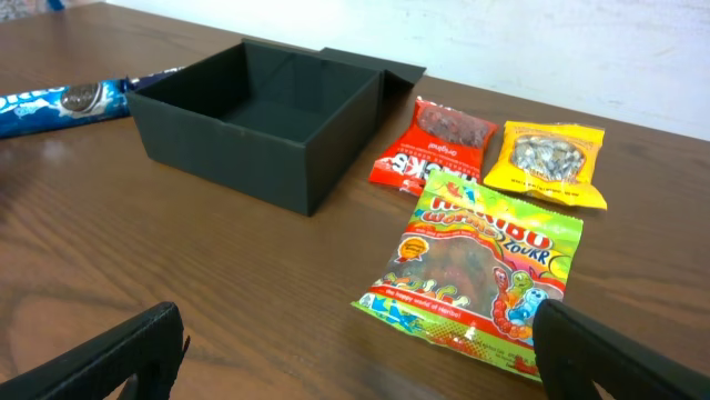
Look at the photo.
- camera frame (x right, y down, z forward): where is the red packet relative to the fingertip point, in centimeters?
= (8.8, -8.2, 28.5)
